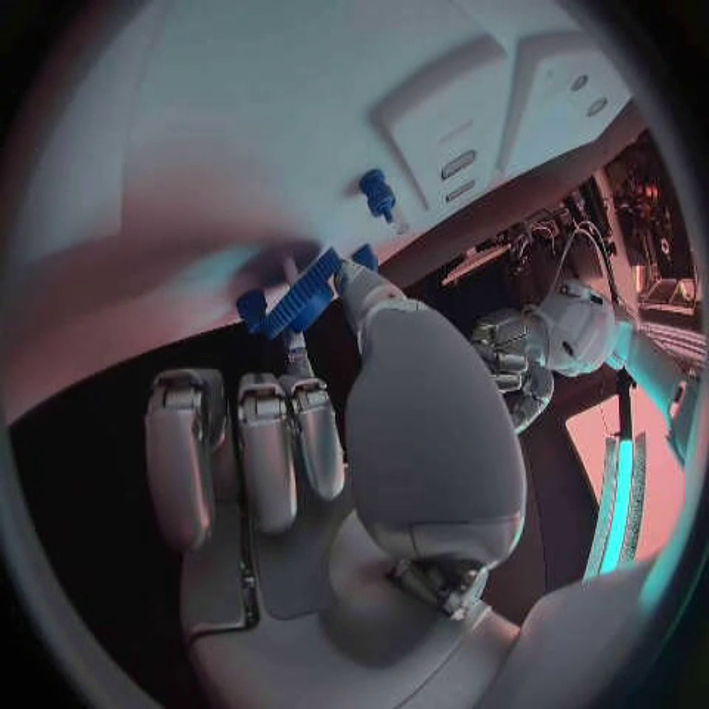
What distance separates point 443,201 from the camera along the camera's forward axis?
0.122 metres

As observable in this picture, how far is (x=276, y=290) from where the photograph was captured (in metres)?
0.151

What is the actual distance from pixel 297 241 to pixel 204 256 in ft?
0.172

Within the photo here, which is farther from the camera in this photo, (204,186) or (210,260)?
(210,260)

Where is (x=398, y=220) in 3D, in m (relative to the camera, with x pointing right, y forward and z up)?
(0.030, 0.110, 0.065)

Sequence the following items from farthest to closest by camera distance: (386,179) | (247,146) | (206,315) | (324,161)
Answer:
1. (206,315)
2. (386,179)
3. (324,161)
4. (247,146)

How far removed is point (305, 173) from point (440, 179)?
8.0cm

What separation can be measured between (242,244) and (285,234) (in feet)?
0.075

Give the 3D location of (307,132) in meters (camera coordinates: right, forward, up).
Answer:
(-0.013, 0.049, 0.057)

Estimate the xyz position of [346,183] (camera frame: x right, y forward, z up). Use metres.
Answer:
(-0.001, 0.082, 0.064)

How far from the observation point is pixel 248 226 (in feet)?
0.246

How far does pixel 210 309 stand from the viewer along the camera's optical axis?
11.4 centimetres

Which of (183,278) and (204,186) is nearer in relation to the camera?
(204,186)

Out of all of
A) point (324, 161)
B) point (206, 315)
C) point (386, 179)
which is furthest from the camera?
point (206, 315)

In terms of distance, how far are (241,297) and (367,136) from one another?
11.1cm

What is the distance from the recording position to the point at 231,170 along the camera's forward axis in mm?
47

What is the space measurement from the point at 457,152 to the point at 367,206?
5.7 cm

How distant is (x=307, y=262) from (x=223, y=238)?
7.2 cm

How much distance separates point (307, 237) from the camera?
108 millimetres

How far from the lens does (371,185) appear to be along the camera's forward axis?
0.082 meters

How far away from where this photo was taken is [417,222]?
15.9cm

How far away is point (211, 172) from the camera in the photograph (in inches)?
1.68
